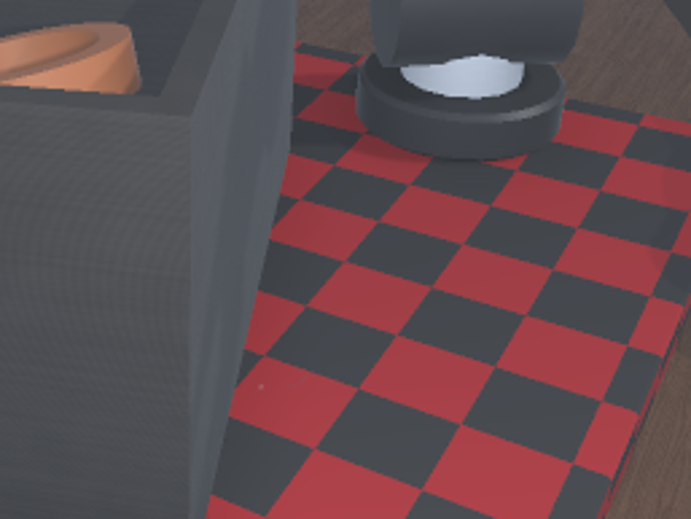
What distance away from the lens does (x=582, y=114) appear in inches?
37.29

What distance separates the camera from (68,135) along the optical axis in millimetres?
429

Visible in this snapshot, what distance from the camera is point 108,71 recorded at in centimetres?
52.1

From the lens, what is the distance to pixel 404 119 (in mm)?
869

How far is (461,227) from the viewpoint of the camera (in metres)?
0.805
